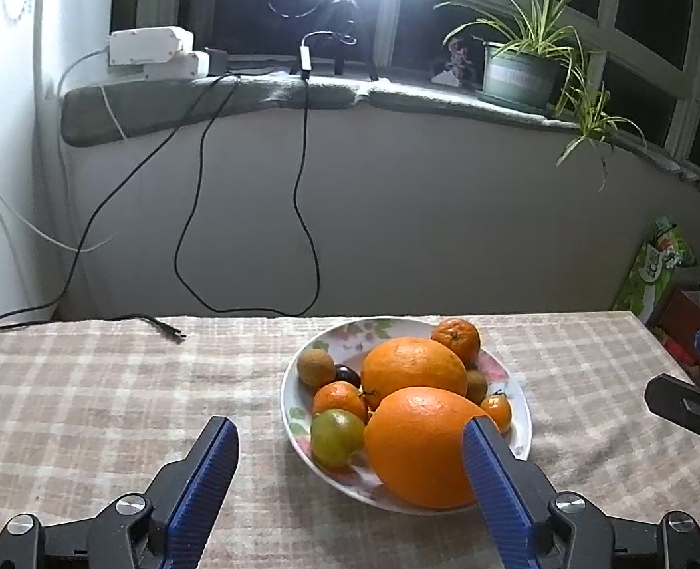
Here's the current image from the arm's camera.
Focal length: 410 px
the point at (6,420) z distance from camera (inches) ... 8.9
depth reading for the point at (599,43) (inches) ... 48.0
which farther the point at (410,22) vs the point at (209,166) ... point at (410,22)
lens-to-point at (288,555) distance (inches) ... 7.7
